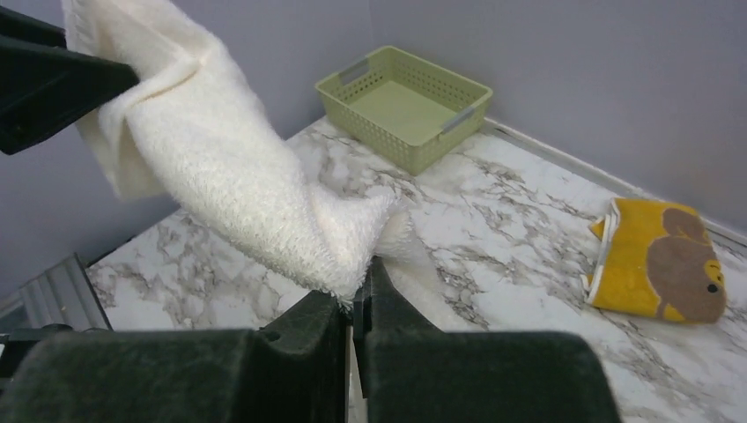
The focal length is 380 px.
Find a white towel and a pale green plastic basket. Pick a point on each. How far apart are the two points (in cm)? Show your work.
White towel: pixel (286, 218), depth ≈ 13.5 cm
Pale green plastic basket: pixel (410, 107), depth ≈ 81.8 cm
Offset in the image plane ≈ 25.2 cm
Depth offset = 81.8 − 13.5 = 68.3 cm
Distance = √(offset in the image plane² + depth offset²) = √(25.2² + 68.3²) = 72.8 cm
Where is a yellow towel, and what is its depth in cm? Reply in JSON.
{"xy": [657, 278], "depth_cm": 46.5}
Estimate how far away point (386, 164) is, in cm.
72.0
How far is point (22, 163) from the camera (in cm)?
55.3
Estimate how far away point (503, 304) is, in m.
0.516
